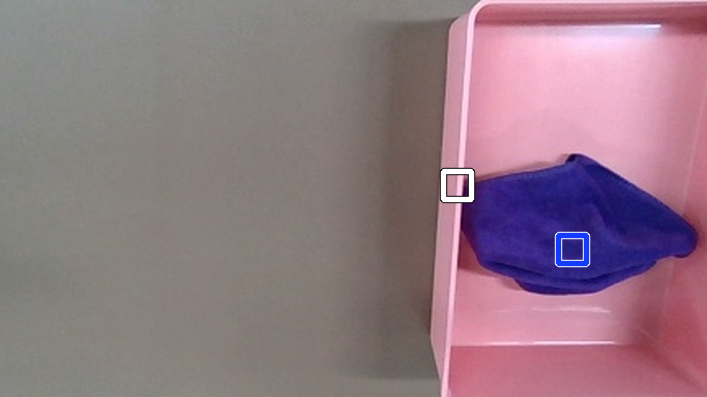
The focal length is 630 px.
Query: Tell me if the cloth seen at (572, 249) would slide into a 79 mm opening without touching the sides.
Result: No.
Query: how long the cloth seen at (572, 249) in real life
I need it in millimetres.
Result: 171 mm.
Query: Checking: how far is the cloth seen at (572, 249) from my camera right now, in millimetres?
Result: 542 mm.
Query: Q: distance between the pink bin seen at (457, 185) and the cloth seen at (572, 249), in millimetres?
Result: 143 mm.
